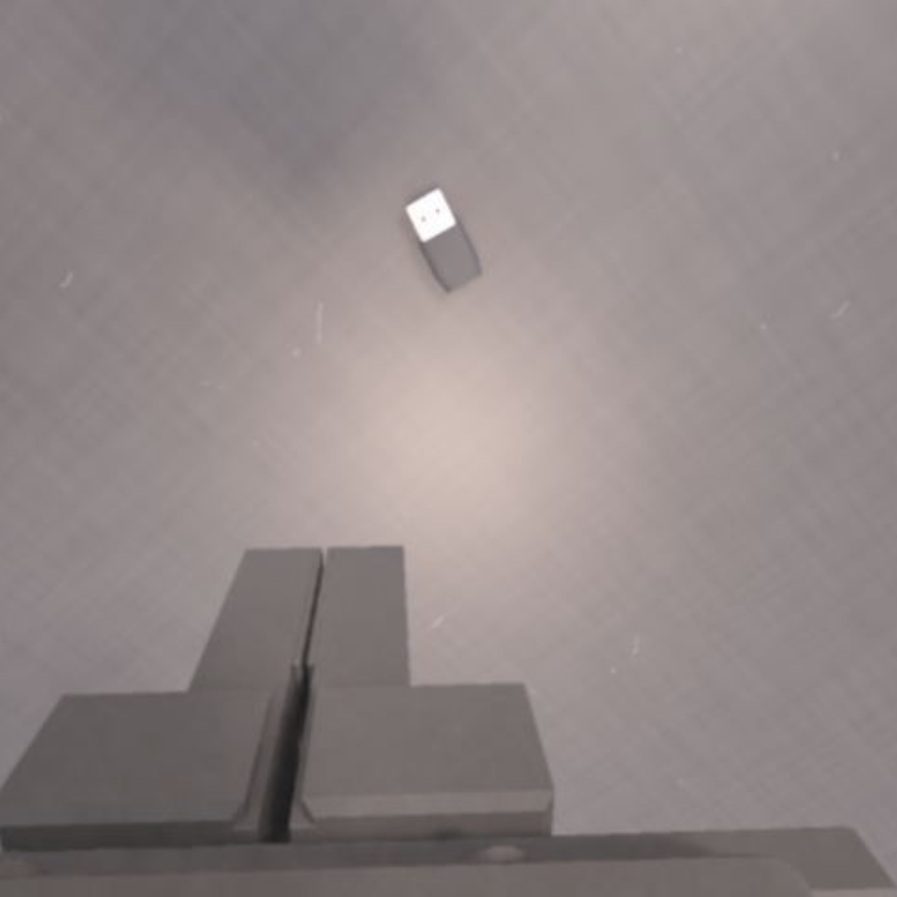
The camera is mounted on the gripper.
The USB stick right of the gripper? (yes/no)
yes
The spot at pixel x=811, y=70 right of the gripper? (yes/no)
yes
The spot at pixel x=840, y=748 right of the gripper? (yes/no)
yes
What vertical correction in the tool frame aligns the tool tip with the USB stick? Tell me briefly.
Roughly 0.044 m up.
